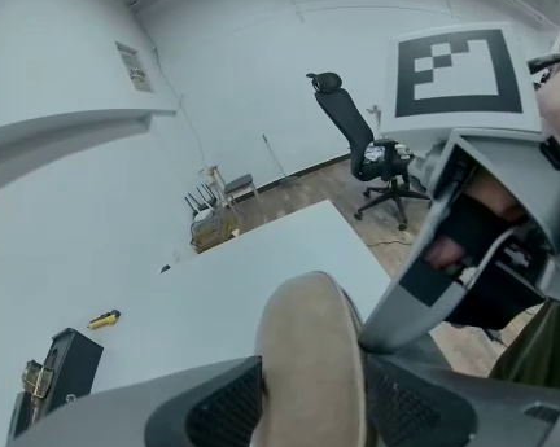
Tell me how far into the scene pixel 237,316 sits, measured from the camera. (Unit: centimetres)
Maybe 22.1 centimetres.

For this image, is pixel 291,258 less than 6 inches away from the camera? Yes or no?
no

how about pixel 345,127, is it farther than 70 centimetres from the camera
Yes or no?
yes

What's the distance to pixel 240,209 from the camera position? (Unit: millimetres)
Depth: 2691 millimetres.

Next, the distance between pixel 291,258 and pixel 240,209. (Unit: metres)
Roughly 2.495 metres.

